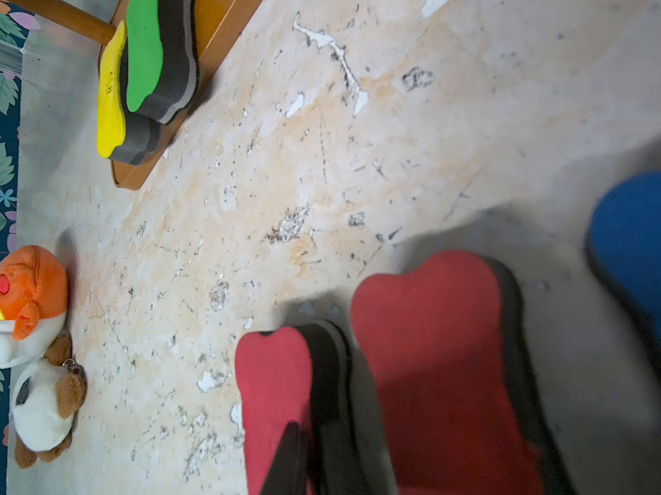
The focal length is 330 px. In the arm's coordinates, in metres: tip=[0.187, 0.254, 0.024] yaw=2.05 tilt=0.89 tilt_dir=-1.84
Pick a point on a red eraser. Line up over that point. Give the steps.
Red eraser: at (270, 386)
Going straight down, the gripper lands at: (345, 417)
Error right in the image ≈ -0.012 m
Error up in the image ≈ 0.012 m
Image right, in the arm's axes = (cos(yaw), sin(yaw)) = (cos(2.05), sin(2.05)) = (-0.461, 0.887)
Image up, in the arm's axes = (-sin(yaw), cos(yaw)) = (-0.887, -0.461)
Move = error right * image right + error up * image up = -0.012 * (-0.461, 0.887) + 0.012 * (-0.887, -0.461) = (-0.005, -0.016) m
New position = tip + move = (0.187, 0.254) + (-0.005, -0.016) = (0.182, 0.238) m
Length of the move = sqrt((-0.005)^2 + (-0.016)^2) = 0.017 m
Already lined up (within 0.02 m)? 0.017 < 0.02, so yes
